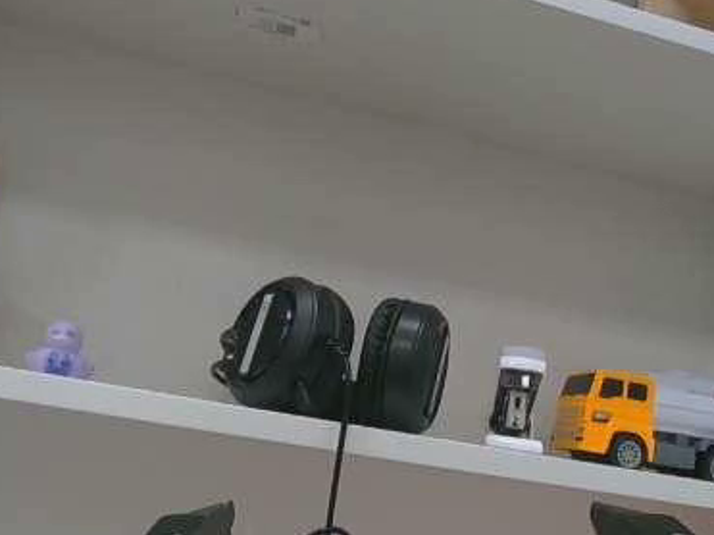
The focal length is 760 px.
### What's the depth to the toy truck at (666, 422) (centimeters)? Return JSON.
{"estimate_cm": 62.8}

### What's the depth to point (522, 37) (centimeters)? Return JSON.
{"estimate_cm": 61.5}

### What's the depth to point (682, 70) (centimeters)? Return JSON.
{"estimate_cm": 61.8}

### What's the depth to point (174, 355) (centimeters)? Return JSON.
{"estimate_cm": 69.3}

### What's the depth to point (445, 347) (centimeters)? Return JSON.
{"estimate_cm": 55.4}

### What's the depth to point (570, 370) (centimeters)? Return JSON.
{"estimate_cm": 76.7}

